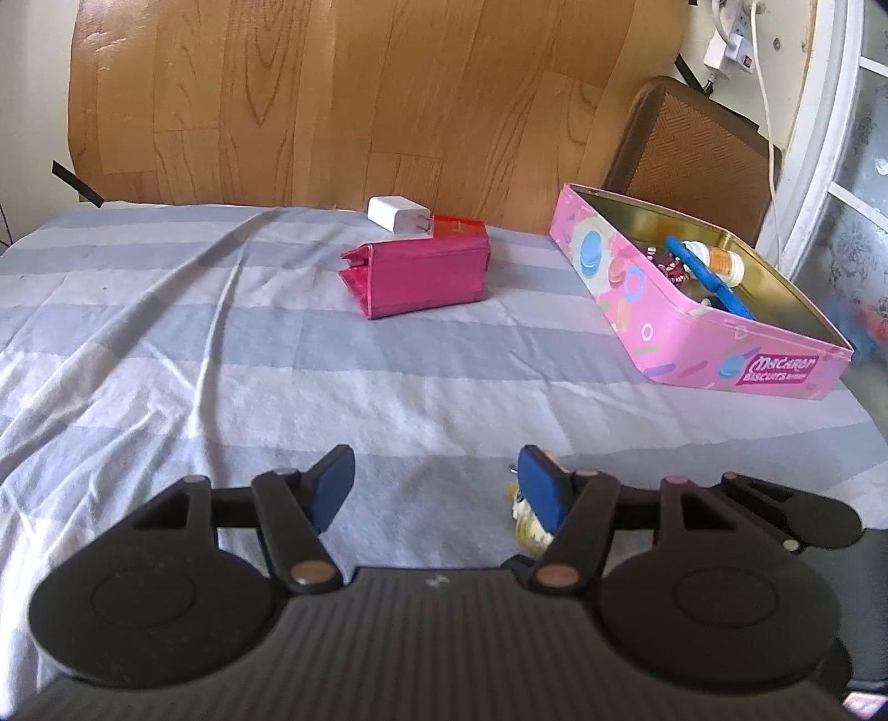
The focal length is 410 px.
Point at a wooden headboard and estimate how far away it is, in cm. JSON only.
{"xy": [460, 106], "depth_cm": 40.7}
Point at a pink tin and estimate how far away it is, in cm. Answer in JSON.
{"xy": [680, 341], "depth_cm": 25.7}
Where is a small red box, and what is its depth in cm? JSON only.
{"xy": [393, 276], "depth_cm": 27.2}
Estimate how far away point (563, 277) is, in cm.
40.0
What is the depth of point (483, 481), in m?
0.19
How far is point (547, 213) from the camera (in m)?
0.51
